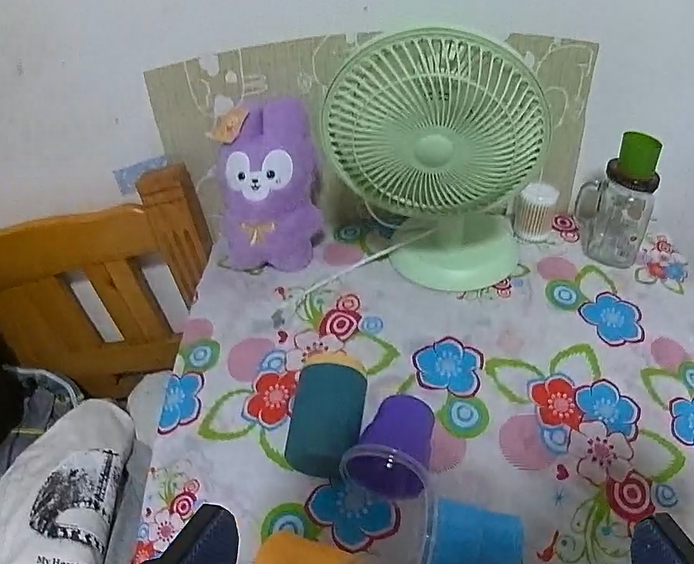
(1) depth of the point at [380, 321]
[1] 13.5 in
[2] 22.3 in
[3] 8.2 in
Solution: 2
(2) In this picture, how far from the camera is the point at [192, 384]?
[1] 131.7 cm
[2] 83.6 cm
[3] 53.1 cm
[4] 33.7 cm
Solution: 3
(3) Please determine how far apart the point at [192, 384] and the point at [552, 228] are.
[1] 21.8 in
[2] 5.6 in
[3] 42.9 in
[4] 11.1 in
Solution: 1
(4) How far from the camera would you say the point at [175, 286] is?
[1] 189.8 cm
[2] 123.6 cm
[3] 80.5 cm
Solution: 3
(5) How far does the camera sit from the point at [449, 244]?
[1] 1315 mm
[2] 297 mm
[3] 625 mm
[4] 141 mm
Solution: 3
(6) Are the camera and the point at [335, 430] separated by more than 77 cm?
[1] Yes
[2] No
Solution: 2
